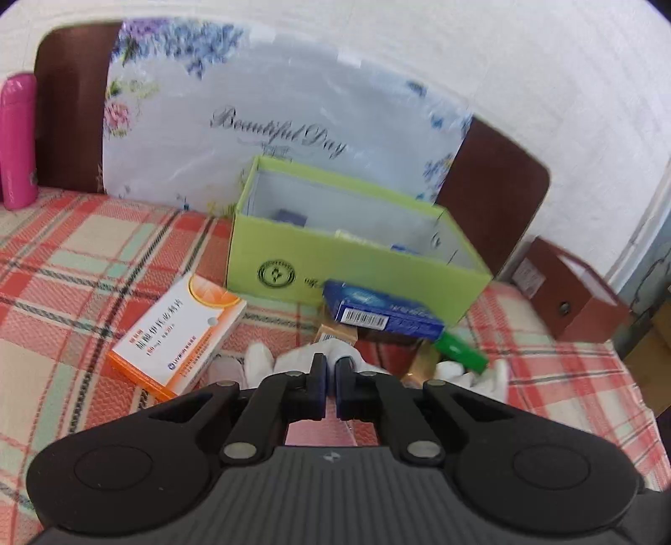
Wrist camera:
From this vantage point, how far off is the point at x=148, y=201?
Answer: 14.7 in
Check: the point at x=112, y=259 nearer than 5.1 in to camera?
Answer: no
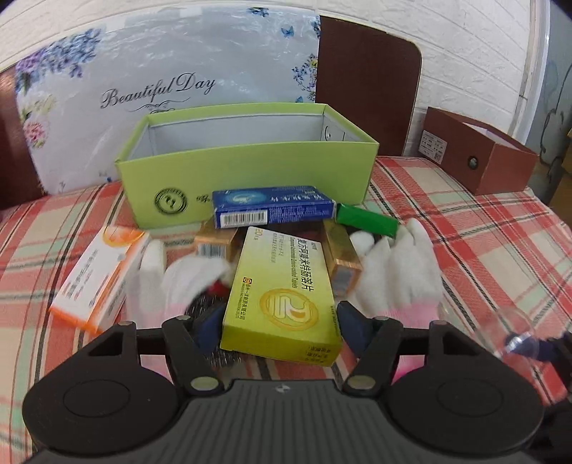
From this vantage point, how far off is the point at x=435, y=261?
Answer: 7.6 in
Check: the point at x=174, y=309 nearer than 9 in to camera?
Answer: yes
